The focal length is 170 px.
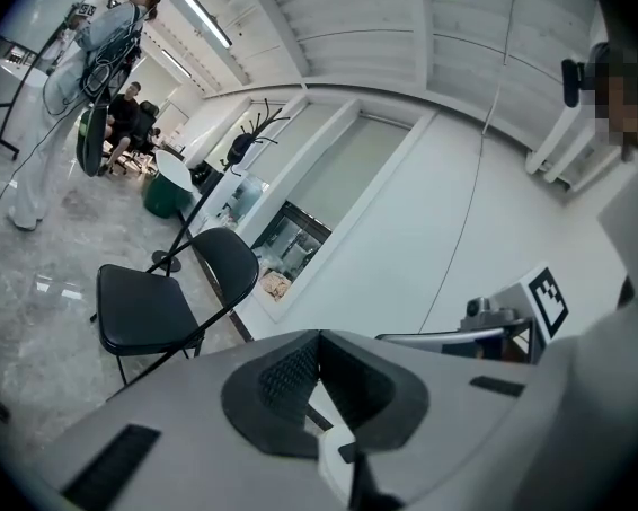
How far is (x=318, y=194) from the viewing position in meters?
1.610

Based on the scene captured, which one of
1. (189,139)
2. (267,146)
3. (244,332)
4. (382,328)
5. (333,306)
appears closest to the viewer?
(382,328)

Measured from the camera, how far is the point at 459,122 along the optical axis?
3.466 ft

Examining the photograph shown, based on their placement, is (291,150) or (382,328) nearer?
(382,328)

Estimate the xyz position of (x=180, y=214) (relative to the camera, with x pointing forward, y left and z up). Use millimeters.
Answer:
(2244, 2215, 626)

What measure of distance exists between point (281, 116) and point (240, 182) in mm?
1108

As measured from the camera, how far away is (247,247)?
718 mm

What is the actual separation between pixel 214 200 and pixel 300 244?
139.9 centimetres

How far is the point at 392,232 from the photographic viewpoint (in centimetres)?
110.7

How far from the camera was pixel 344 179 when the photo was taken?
1.546 meters

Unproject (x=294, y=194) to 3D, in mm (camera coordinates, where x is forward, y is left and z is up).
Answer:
(1717, 256, 642)

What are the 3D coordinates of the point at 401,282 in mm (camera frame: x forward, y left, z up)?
(1016, -524, -176)

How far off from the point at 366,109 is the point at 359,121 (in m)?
0.174

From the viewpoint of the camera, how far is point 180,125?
316.9 cm

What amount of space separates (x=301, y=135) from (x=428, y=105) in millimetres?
1522

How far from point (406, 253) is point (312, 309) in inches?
29.36

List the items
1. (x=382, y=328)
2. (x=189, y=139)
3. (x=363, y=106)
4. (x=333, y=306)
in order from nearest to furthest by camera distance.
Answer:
(x=382, y=328) → (x=333, y=306) → (x=363, y=106) → (x=189, y=139)

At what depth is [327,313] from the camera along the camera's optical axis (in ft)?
3.759

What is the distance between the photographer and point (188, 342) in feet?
1.648

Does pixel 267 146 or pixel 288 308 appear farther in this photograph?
pixel 267 146

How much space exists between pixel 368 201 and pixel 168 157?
10.493 ft

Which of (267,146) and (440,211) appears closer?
(440,211)

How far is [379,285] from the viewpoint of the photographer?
1.063m
